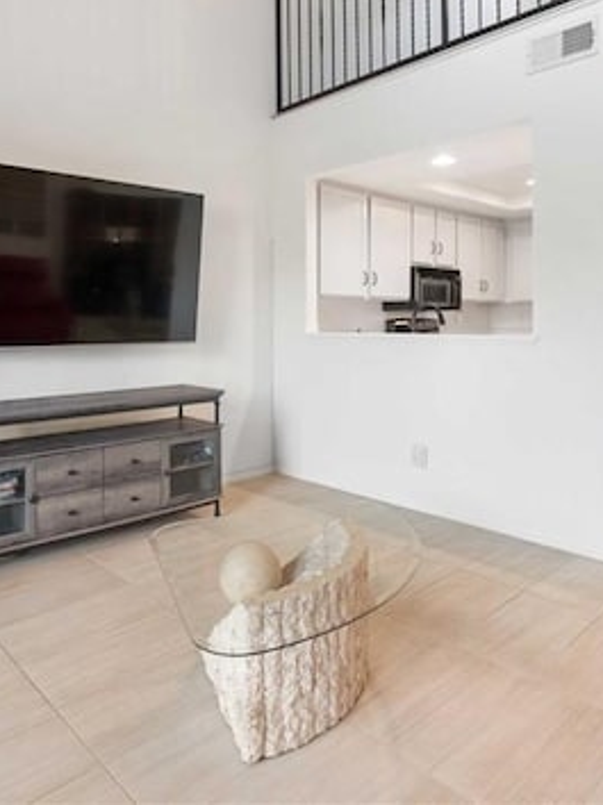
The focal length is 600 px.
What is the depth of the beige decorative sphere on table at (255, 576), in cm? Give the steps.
Endpoints: (218, 574), (283, 574)
Actual size ≈ 18.1 cm
Size in pixels = 283 - 218 = 65 px
Depth = focal length · actual size / size in pixels = 600 · 18.1 / 65 = 167.1 cm
